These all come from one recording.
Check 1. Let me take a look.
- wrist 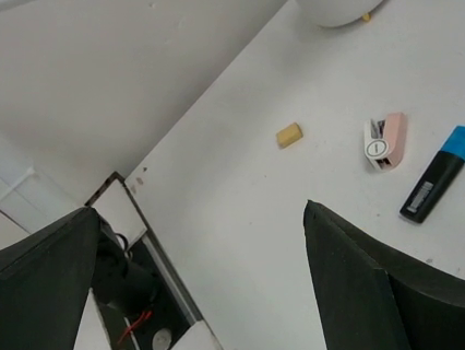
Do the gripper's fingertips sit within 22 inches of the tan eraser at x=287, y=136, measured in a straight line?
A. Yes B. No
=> A
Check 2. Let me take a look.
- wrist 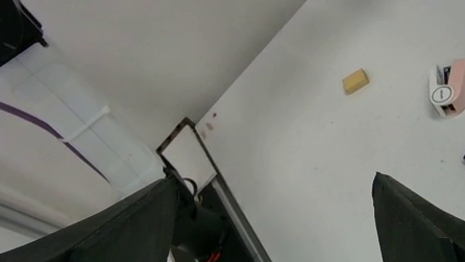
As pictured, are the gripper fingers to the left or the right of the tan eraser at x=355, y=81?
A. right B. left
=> B
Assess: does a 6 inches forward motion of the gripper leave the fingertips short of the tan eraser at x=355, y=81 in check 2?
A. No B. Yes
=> B
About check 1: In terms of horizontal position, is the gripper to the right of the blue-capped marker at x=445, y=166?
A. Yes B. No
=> B
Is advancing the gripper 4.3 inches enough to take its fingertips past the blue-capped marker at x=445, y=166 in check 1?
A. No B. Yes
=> A
